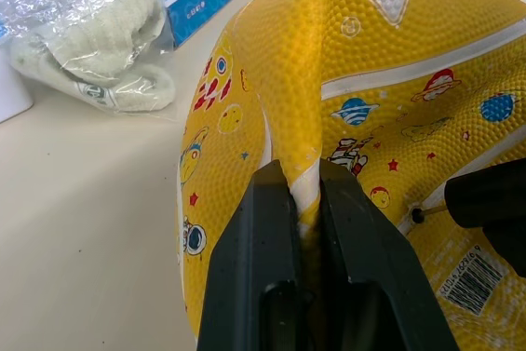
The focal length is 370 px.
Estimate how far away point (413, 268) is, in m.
0.061
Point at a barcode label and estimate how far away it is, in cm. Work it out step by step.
Pixel: (469, 286)
Opposite edges: (457, 305), (490, 255)
Size in pixels = √((490 − 457)² + (305 − 255)²) = 60 px
Actual size ≈ 2.5 cm
Depth = focal length × actual size / size in pixels = 370 × 2.5 / 60 = 15.4 cm
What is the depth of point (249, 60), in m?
0.096
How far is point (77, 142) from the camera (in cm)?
26.8
